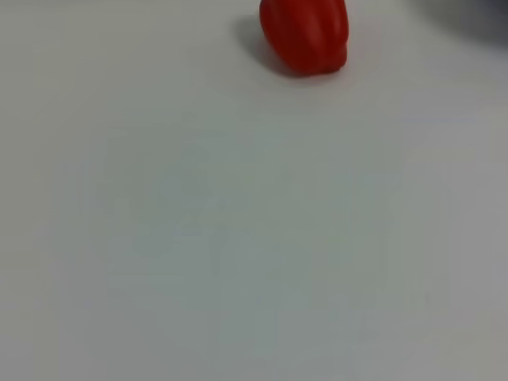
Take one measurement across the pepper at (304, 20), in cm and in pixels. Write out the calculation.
Physical size ≈ 6.6 cm
Edges: (262, 28), (345, 14)
Size in the image = √((345 − 262)² + (28 − 14)²) = 84 px
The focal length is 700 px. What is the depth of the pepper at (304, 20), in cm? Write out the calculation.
Distance from the camera = focal length × physical size ÷ size in the image = 700 × 6.6 ÷ 84 = 55.0 cm
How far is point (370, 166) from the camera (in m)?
0.491
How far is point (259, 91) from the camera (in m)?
0.554
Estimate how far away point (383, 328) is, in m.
0.402
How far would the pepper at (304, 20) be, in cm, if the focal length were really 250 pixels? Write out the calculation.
Distance from the camera = focal length × physical size ÷ size in the image = 250 × 6.6 ÷ 84 = 19.6 cm
